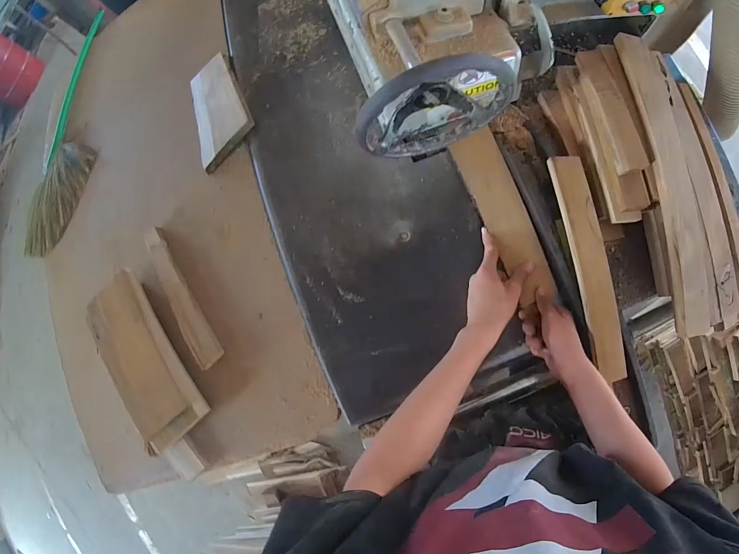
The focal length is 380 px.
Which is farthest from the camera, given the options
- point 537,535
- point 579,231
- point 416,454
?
point 579,231

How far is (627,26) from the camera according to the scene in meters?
0.56

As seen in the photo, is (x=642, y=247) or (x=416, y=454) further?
(x=642, y=247)

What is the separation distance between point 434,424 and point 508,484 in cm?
14.0

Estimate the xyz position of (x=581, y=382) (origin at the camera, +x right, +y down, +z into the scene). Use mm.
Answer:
(275, 139, 429)

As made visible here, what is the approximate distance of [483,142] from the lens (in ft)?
1.85

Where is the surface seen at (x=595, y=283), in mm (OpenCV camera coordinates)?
(317, 6, 468)

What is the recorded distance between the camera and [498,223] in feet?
1.81

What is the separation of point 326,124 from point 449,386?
48.8cm

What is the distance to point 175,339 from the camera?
0.67m

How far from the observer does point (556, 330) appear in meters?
0.47

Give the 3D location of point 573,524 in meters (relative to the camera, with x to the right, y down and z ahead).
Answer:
(0.162, 0.210, 0.233)

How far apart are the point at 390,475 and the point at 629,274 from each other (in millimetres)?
498

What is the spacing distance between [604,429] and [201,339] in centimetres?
68.1

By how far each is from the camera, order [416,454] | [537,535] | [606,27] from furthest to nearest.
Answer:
1. [606,27]
2. [416,454]
3. [537,535]

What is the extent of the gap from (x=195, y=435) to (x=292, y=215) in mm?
480

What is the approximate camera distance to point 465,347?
470 millimetres

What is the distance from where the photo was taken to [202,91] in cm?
69.2

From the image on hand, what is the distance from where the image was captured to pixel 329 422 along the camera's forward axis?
2.055 feet

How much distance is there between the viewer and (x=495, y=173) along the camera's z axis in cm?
55.9

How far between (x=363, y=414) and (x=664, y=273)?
561 millimetres

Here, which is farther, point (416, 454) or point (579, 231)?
point (579, 231)

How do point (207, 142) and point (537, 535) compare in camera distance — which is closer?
point (537, 535)
